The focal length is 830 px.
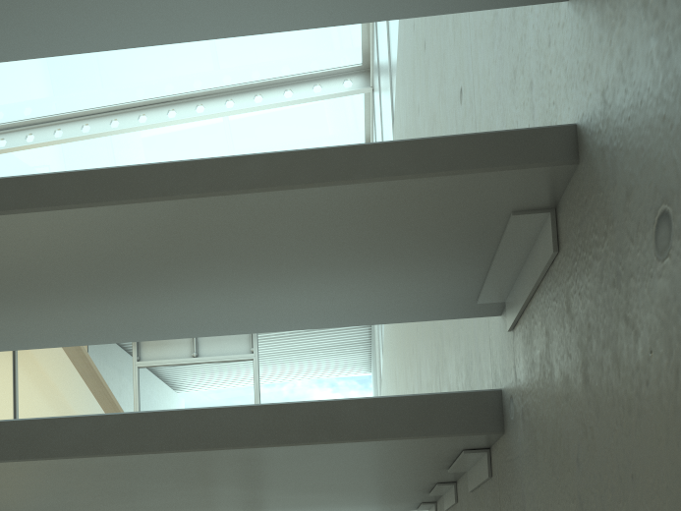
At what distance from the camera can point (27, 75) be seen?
8.42 m

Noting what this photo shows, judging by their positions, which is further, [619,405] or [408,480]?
[408,480]

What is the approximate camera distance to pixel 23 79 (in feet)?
27.8

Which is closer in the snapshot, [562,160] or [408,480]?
[562,160]

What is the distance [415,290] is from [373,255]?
0.15 metres

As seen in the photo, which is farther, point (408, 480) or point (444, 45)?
point (444, 45)

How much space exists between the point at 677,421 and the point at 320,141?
10.0m

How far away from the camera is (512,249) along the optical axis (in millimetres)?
1035

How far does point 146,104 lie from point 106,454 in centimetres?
825

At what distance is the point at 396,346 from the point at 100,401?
6.56 ft

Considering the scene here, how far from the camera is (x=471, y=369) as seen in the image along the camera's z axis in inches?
65.2

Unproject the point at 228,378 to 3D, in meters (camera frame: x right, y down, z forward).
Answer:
(-1.79, 1.92, 13.39)

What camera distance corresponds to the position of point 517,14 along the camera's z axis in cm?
117

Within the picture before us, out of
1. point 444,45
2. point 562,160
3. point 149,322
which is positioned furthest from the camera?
point 444,45

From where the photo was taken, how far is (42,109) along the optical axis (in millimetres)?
8990

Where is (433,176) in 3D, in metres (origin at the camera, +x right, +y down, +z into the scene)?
(0.09, -0.07, 0.85)

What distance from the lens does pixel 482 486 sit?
59.5 inches

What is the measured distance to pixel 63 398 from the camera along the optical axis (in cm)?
360

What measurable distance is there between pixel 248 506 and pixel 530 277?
1589 millimetres

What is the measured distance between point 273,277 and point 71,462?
1.74ft

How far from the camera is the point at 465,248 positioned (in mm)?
1032

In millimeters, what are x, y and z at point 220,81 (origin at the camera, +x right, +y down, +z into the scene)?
(-1202, -1649, 9022)

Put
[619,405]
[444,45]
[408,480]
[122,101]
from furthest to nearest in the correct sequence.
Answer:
[122,101] → [444,45] → [408,480] → [619,405]
